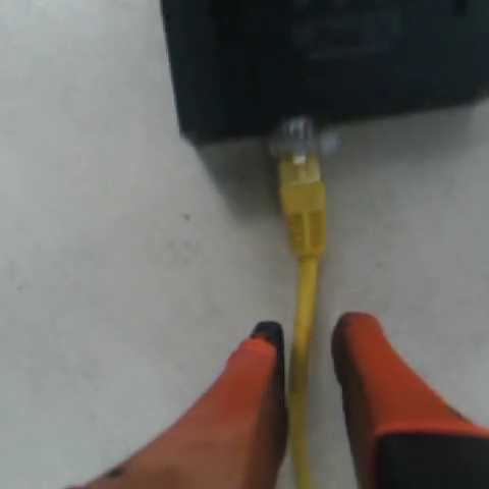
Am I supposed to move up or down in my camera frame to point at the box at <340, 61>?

up

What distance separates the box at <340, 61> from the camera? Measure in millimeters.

121

